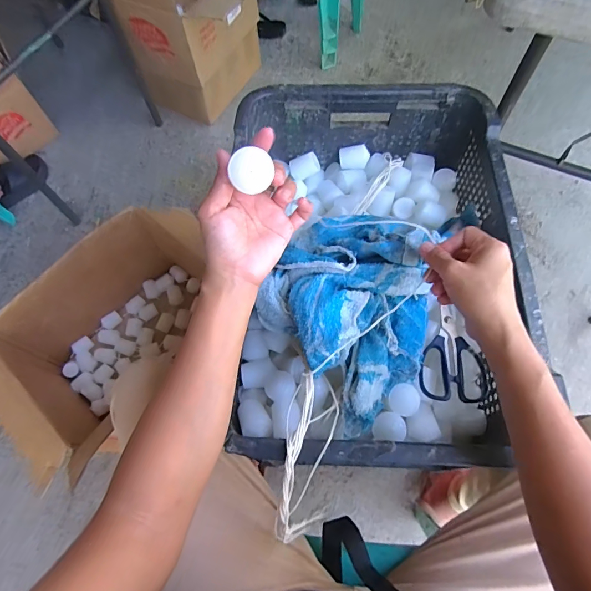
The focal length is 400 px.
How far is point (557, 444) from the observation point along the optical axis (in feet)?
0.989

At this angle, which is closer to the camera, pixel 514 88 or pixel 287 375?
pixel 287 375

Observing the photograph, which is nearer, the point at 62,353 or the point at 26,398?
the point at 26,398

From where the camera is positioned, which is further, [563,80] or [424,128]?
[563,80]

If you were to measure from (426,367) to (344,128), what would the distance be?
1.315ft

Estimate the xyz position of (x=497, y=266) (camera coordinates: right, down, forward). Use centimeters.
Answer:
(18.5, -2.7, 36.3)

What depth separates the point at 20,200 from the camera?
1.260 metres

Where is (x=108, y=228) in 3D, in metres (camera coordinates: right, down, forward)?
(-0.425, -0.152, 0.901)

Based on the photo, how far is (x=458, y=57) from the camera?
1504 mm

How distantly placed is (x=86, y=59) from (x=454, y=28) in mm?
1447

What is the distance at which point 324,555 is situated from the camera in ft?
1.634

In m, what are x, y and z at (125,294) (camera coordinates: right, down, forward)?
(-0.453, -0.002, 1.054)

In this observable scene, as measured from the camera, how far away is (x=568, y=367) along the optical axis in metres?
1.004

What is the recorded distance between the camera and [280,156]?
2.275 ft

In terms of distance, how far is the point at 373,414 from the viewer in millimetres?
445

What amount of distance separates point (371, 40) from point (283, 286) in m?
1.478

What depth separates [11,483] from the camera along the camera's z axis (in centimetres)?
97.0

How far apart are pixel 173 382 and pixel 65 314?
0.747 metres

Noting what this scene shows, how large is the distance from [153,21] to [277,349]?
1.015m

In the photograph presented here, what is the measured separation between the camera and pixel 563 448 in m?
0.299

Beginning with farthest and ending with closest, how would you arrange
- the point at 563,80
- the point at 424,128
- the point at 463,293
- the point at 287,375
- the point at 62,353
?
the point at 563,80 → the point at 62,353 → the point at 424,128 → the point at 287,375 → the point at 463,293

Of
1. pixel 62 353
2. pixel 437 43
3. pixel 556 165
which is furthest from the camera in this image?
pixel 437 43

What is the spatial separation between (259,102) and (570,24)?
39.7 centimetres
